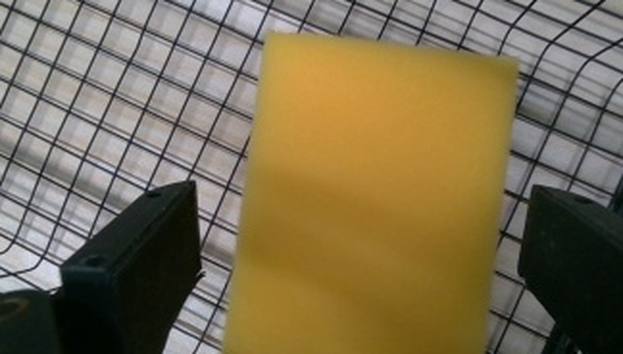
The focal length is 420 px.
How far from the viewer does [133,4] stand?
15.5 centimetres

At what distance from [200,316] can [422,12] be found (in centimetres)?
13.3

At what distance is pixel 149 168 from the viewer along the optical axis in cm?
15.2

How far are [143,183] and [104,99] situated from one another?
3.5 centimetres

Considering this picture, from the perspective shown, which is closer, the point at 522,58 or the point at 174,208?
the point at 174,208

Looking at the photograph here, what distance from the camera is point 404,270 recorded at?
0.105m

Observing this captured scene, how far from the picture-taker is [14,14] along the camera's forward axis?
0.523ft

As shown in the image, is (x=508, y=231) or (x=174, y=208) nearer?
(x=174, y=208)

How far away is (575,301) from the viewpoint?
7.8 cm

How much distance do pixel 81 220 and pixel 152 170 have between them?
33 millimetres

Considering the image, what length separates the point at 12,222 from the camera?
157mm

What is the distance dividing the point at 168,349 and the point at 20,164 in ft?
0.291

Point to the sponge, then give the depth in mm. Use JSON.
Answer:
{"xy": [372, 231], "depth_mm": 106}

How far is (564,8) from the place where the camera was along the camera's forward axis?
14.1cm

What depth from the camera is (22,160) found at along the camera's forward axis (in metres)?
0.157

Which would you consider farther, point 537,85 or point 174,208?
point 537,85

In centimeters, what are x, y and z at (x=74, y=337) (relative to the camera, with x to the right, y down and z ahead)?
(-3.6, 2.4, 6.4)

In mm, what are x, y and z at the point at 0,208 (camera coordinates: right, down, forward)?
(-117, 12, 158)
